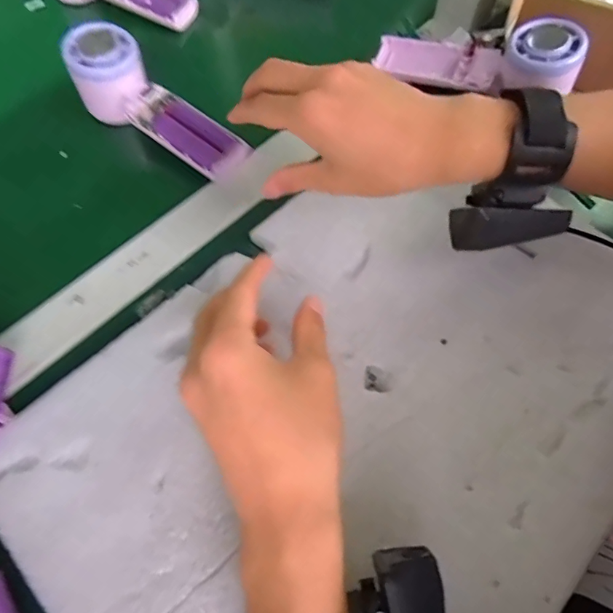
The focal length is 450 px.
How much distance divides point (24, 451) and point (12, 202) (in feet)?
0.891

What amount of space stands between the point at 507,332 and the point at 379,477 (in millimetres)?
126

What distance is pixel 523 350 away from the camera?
28.7 centimetres

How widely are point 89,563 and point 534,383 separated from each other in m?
0.273

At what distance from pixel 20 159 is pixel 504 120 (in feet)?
1.398

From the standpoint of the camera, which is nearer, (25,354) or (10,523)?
(10,523)

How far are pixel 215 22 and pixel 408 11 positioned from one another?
326mm

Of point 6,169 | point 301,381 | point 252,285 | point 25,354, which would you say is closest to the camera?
point 301,381

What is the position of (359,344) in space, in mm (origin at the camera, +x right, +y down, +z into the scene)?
(35, 25, 294)

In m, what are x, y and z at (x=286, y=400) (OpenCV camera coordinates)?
(-0.009, 0.042, 0.201)

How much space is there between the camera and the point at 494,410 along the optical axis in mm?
272

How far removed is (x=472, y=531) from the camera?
24.3cm

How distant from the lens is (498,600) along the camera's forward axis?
227 mm

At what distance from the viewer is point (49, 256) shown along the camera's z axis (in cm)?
43.1

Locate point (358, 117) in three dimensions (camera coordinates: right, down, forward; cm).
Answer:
(2.9, -10.5, 24.8)

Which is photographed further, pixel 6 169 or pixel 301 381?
pixel 6 169

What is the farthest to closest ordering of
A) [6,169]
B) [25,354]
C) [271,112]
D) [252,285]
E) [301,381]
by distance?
[6,169] > [25,354] > [271,112] > [252,285] > [301,381]

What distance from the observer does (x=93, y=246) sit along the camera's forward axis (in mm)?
454

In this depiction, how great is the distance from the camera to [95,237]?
45.6 centimetres

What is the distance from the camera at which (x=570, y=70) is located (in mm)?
336

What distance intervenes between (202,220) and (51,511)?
0.693 feet

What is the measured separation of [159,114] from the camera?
14.18 inches

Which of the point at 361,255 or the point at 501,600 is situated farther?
the point at 361,255
